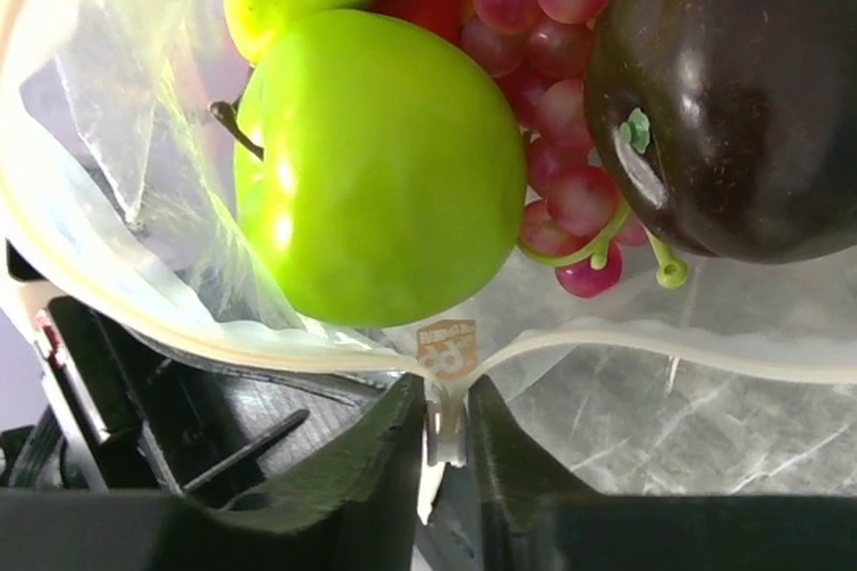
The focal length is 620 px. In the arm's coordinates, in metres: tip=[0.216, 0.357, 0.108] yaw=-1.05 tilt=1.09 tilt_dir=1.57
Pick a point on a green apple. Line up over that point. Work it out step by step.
Green apple: pixel (383, 185)
Going straight down, the gripper lands at: (449, 389)
Gap right in the picture ≈ -0.016 m
Gap up in the picture ≈ 0.047 m
Picture right, in the arm's axes = (cos(yaw), sin(yaw)) = (cos(-1.05), sin(-1.05)) = (0.498, -0.867)
Picture up, in the arm's axes = (-sin(yaw), cos(yaw)) = (0.867, 0.498)
Move = gap right * picture right + gap up * picture up = -0.016 * (0.498, -0.867) + 0.047 * (0.867, 0.498) = (0.033, 0.037) m
New position = tip + move = (0.216, 0.357) + (0.033, 0.037) = (0.249, 0.394) m
Length of the move = sqrt(0.033^2 + 0.037^2) = 0.050 m
Lined up before the move (within 0.02 m)? 0.050 >= 0.02, so no
